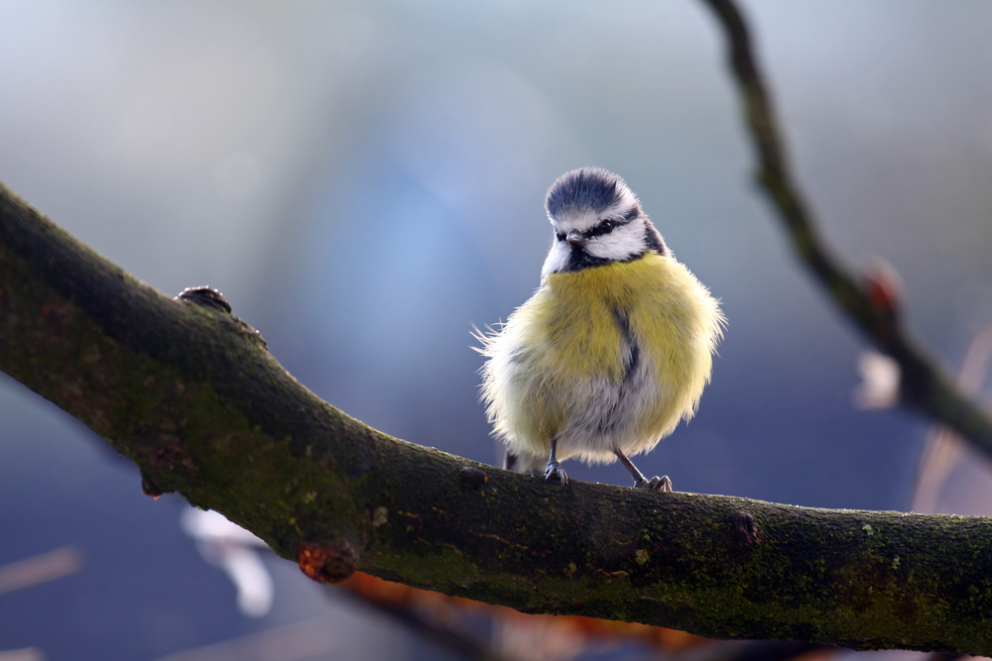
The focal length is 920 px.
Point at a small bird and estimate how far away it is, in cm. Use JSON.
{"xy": [598, 337], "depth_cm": 19.1}
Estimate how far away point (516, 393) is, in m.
0.201
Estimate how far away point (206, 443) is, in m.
0.126
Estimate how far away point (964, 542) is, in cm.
14.5
